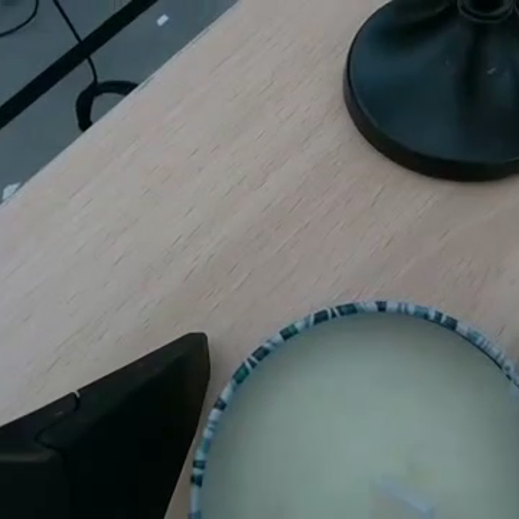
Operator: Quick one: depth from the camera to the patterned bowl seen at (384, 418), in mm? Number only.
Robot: 78
